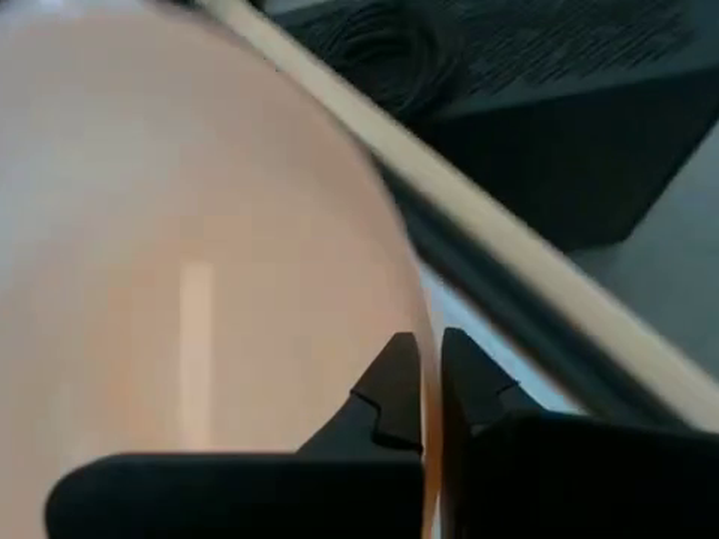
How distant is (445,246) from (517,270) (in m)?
0.035

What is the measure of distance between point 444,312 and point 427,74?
42.3cm

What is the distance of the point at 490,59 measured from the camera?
1.896ft

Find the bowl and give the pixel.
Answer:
[273,285]

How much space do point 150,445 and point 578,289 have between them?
183 mm

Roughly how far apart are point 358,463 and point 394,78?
598 mm

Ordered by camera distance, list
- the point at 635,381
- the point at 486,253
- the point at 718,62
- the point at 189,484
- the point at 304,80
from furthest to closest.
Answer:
1. the point at 718,62
2. the point at 304,80
3. the point at 486,253
4. the point at 635,381
5. the point at 189,484

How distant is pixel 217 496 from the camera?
3.6 centimetres

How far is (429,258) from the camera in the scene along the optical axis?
23.7 cm

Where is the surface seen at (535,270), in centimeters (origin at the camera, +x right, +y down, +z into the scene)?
(8.1, 0.0, 22.5)

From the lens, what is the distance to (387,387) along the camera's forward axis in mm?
76

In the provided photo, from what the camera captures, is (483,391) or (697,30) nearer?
(483,391)

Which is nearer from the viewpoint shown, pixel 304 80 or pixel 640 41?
pixel 304 80

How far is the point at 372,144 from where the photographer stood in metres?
0.255

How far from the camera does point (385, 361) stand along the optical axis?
0.282ft

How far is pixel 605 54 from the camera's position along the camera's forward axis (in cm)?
55.5

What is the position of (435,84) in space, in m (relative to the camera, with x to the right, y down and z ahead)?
(0.088, -0.215, 0.567)

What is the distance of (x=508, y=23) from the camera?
1.932 feet
